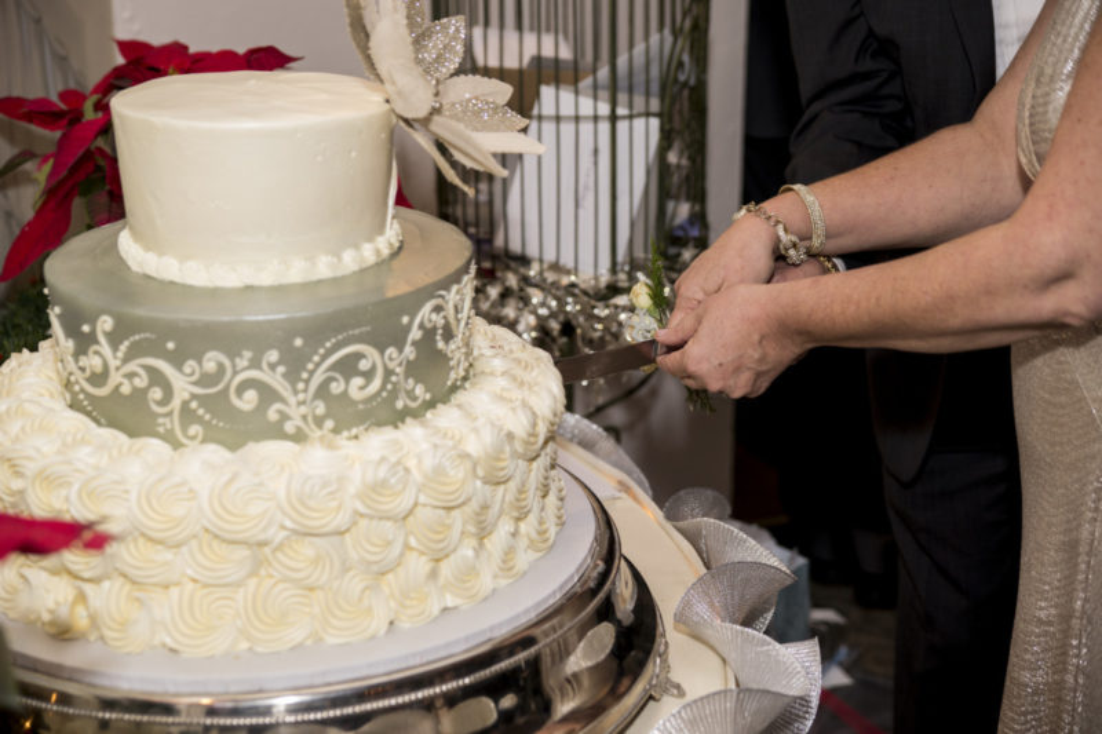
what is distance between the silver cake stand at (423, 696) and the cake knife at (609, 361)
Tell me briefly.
About 0.389 m apart.
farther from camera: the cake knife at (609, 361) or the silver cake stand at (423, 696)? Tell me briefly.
The cake knife is the more distant one.
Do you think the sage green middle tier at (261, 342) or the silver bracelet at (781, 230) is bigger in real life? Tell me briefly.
my pick is the sage green middle tier
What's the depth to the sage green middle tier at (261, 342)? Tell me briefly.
1.026 m, roughly.
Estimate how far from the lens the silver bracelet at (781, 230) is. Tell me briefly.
Somewhere near 1.372 m.
